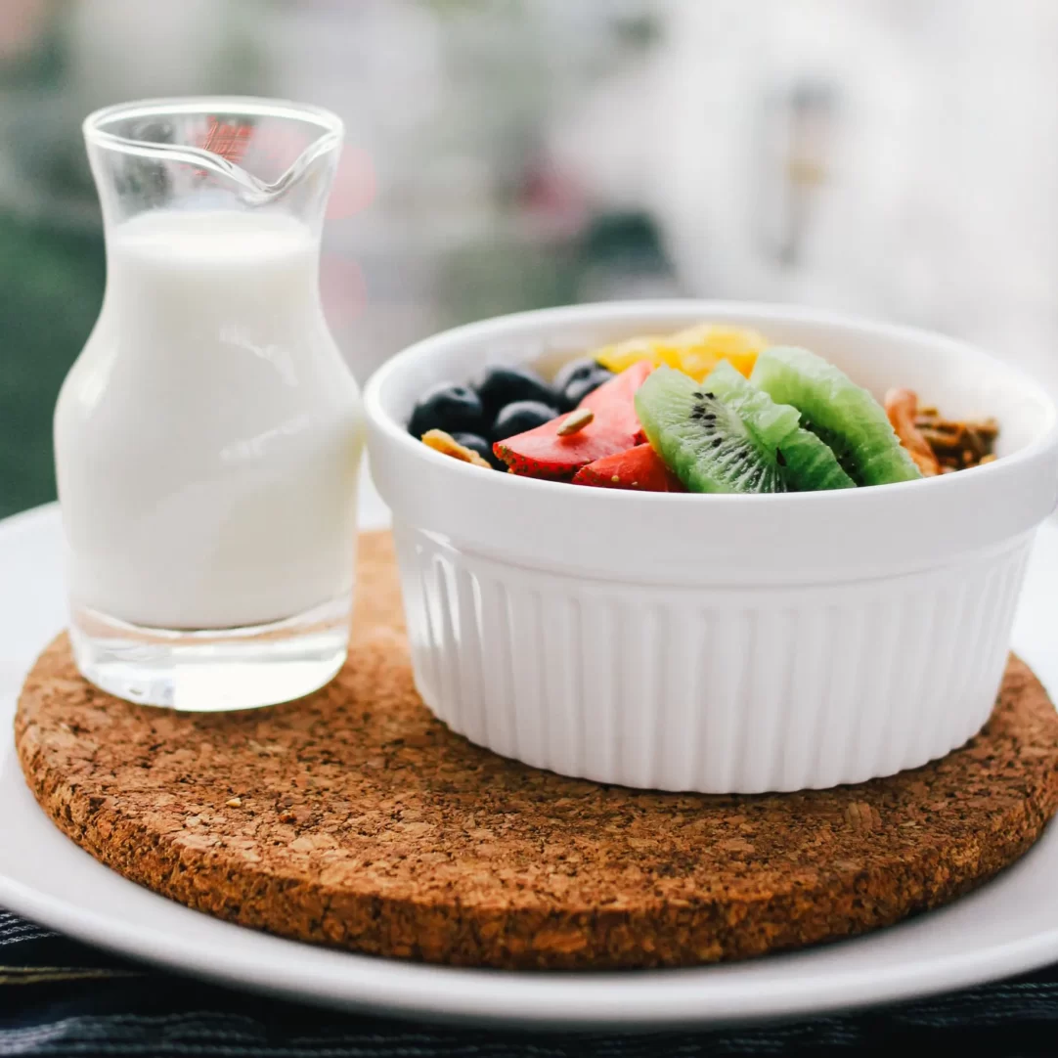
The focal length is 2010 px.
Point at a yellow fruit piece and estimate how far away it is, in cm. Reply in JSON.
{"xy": [687, 349], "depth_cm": 42.6}
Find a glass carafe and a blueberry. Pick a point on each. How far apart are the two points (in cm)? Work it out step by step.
Glass carafe: at (211, 412), depth ≈ 38.5 cm
Blueberry: at (510, 388), depth ≈ 41.4 cm
Offset in the image plane ≈ 5.7 cm
Depth offset = 41.4 - 38.5 = 2.9 cm
Distance = √(offset in the image plane² + depth offset²) = √(5.7² + 2.9²) = 6.4 cm
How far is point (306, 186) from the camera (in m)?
0.39
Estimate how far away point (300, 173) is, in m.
0.38
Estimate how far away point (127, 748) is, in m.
0.39
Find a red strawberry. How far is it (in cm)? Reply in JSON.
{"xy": [588, 439], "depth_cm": 37.6}
